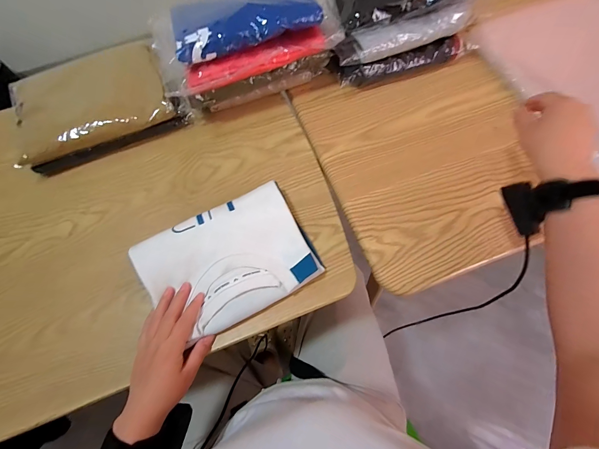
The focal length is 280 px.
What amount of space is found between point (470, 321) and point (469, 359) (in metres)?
0.132

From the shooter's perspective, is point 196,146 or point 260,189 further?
point 196,146

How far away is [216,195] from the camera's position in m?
0.486

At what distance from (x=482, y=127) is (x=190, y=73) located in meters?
0.505

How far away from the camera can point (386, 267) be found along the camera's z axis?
419mm

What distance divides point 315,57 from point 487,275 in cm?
87.3

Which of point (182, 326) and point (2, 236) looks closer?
point (182, 326)

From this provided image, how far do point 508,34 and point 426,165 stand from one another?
1.135 ft

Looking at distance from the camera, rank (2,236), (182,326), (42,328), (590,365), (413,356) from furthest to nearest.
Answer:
(413,356) > (2,236) > (42,328) > (182,326) > (590,365)

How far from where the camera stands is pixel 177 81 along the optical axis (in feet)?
1.478

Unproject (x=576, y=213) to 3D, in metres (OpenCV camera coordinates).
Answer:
(0.291, -0.011, 0.299)

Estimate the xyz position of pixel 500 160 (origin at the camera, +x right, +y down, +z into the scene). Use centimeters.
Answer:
(33.8, -10.7, 47.8)

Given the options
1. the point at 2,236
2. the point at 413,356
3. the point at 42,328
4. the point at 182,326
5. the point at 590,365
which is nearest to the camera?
the point at 590,365

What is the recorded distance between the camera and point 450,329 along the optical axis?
106.9cm

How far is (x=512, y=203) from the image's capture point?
0.370 meters

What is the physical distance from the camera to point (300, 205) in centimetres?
46.9

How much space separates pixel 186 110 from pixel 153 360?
405 mm

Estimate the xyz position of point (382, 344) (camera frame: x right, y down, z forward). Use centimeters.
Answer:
(17.4, 25.4, 59.9)

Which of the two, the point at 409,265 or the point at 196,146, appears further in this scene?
the point at 196,146

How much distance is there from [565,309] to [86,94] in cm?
75.5

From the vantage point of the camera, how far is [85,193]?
1.609 ft

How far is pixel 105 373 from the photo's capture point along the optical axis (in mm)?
392

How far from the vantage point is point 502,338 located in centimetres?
97.8
